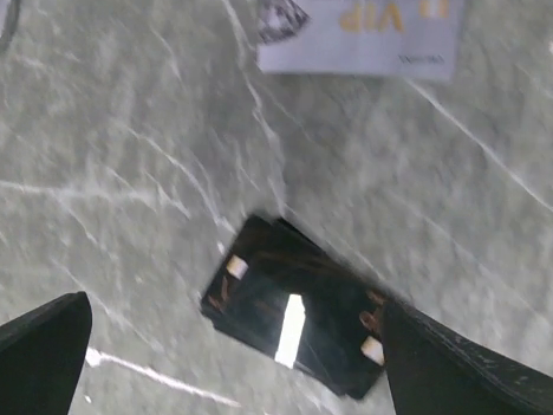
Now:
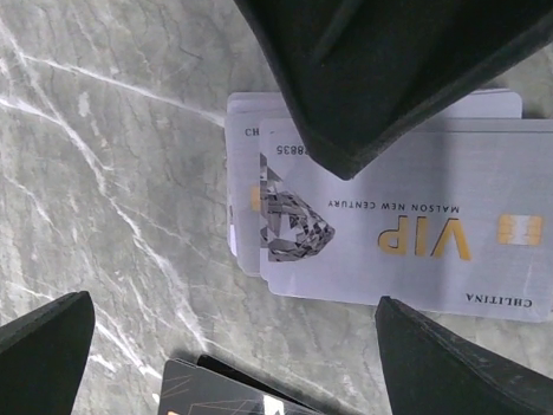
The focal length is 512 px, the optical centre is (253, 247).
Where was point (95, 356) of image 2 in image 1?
[175, 202]
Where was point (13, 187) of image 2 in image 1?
[154, 38]
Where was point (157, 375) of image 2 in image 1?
[230, 228]
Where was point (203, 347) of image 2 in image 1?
[281, 211]
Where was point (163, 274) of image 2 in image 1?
[268, 145]
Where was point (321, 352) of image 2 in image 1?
[376, 234]
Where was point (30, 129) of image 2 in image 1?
out of view
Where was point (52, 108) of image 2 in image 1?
out of view
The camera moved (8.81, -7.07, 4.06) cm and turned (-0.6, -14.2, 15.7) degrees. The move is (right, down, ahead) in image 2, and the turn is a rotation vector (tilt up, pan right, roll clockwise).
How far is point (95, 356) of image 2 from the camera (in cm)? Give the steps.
Same point in image 1: (175, 202)
Lens distortion: small
With the camera's turn undone = (175, 202) rotated by (0.6, 14.2, -15.7) degrees = (291, 202)
Parallax in x = 291 - 95 = 196 px
Pixels from centre = 291 - 253 = 38 px
Depth = (focal length * move right - pixels from centre * move ahead) / parallax = (512 * 8.81 - 38 * 4.06) / 196 = (4510.72 - 154.28) / 196 = 4356.44 / 196 = 22.2 cm
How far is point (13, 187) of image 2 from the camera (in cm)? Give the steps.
Same point in image 1: (154, 38)
Lens distortion: small
With the camera's turn undone = (154, 38) rotated by (0.6, 14.2, -15.7) degrees = (228, 55)
Parallax in x = 228 - 13 = 215 px
Pixels from centre = 228 - 253 = -25 px
Depth = (focal length * move right - pixels from centre * move ahead) / parallax = (512 * 8.81 - (-25) * 4.06) / 215 = (4510.72 - (-101.5)) / 215 = 4612.22 / 215 = 21.5 cm
